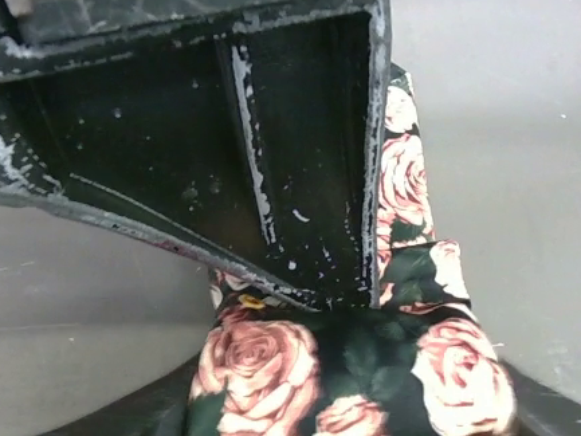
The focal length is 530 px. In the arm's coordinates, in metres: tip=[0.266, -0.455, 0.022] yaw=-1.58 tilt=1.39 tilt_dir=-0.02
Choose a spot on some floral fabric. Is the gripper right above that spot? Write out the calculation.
Floral fabric: at (353, 424)
Spot straight below the gripper: (347, 346)
Offset right in the picture ≈ 0.000 m
Offset up in the picture ≈ -0.035 m
Picture right, in the arm's axes = (cos(yaw), sin(yaw)) = (cos(-1.58), sin(-1.58)) = (-0.009, -1.000)
Picture up, in the arm's axes = (-sin(yaw), cos(yaw)) = (1.000, -0.009)
Move = offset right × picture right + offset up × picture up = 0.000 × (-0.009, -1.000) + (-0.035) × (1.000, -0.009) = (-0.035, 0.000) m
New position = tip + move = (0.266, -0.455) + (-0.035, 0.000) = (0.231, -0.455) m
Length of the move = √((-0.035)² + 0.000²) = 0.035 m
Lined up (within 0.02 m)? 0.035 ≥ 0.02, so no
